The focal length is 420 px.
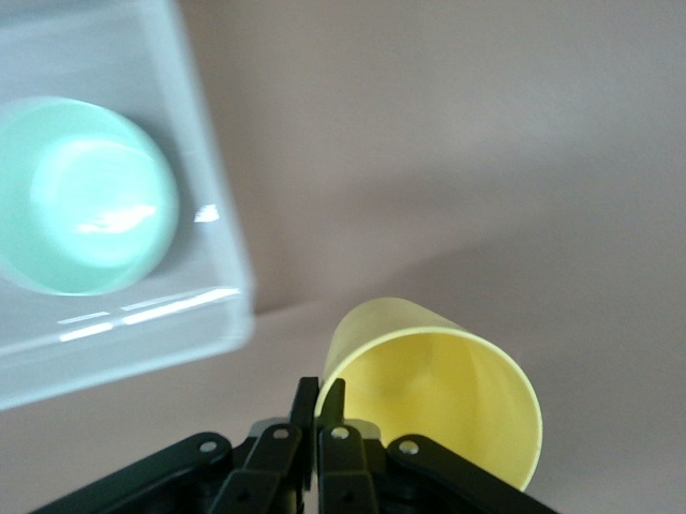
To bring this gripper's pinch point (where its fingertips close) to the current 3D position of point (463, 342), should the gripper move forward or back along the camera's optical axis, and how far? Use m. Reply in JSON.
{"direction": "forward", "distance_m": 0.038}

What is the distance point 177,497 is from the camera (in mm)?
102

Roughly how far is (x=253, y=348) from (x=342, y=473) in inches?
9.50

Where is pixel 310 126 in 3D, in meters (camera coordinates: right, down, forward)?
(-0.027, -0.099, 0.305)

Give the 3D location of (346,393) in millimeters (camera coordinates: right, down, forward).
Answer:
(0, 70, 219)

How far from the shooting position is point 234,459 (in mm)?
112

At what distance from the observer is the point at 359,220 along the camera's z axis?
318mm

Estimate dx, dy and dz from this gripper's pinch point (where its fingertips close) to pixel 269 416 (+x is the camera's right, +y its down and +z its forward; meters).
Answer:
(-0.051, 0.061, 0.167)

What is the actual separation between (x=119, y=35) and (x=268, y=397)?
0.933 feet

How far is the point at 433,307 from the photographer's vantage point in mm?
333

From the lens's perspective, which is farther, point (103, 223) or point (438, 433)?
point (103, 223)

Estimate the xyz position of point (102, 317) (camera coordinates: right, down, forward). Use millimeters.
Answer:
(-182, 42, 308)

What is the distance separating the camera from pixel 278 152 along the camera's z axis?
30.5cm

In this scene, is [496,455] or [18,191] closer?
[496,455]

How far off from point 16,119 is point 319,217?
0.211m

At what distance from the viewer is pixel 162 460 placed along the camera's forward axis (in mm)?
104

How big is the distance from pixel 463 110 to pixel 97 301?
12.24 inches

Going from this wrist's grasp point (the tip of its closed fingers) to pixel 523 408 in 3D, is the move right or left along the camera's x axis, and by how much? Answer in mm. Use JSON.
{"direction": "right", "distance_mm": 74}

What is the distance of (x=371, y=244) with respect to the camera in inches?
12.64

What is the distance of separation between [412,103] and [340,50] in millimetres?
65

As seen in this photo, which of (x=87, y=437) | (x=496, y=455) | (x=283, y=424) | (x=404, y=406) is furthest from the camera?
(x=87, y=437)

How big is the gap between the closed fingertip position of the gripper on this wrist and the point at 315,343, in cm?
16.3

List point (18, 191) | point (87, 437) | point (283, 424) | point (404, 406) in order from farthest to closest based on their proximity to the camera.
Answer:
1. point (87, 437)
2. point (18, 191)
3. point (404, 406)
4. point (283, 424)

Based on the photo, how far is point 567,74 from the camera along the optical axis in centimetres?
31.9

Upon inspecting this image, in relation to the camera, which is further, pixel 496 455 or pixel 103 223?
pixel 103 223

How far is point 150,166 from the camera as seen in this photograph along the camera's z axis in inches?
11.71

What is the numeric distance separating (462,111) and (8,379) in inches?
15.53
